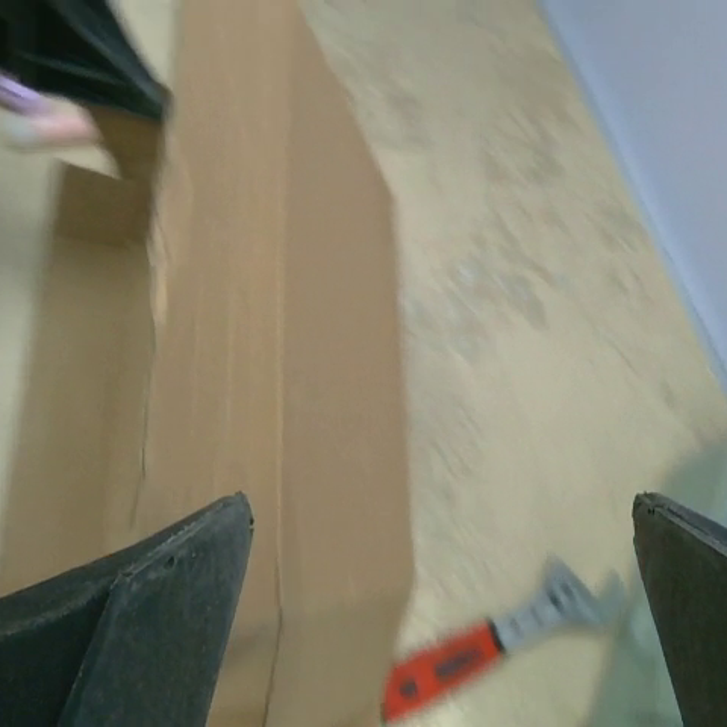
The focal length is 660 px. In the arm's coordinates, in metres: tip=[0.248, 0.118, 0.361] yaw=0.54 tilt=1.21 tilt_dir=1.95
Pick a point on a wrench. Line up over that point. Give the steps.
Wrench: pixel (441, 667)
Going straight down, the gripper lands at: (256, 580)
Gap right in the image ≈ 0.132 m
Gap up in the image ≈ -0.058 m
Image right, in the arm's axes = (cos(yaw), sin(yaw)) = (cos(0.54), sin(0.54)) = (0.858, 0.514)
Image up, in the arm's axes = (-sin(yaw), cos(yaw)) = (-0.514, 0.858)
Move = gap right × image right + gap up × image up = 0.132 × (0.858, 0.514) + (-0.058) × (-0.514, 0.858) = (0.143, 0.018) m
Target = tip + move = (0.248, 0.118) + (0.143, 0.018) = (0.391, 0.136) m
Length of the move = √(0.143² + 0.018²) = 0.144 m
Lined up to begin with (within 0.02 m)? 0.144 ≥ 0.02, so no
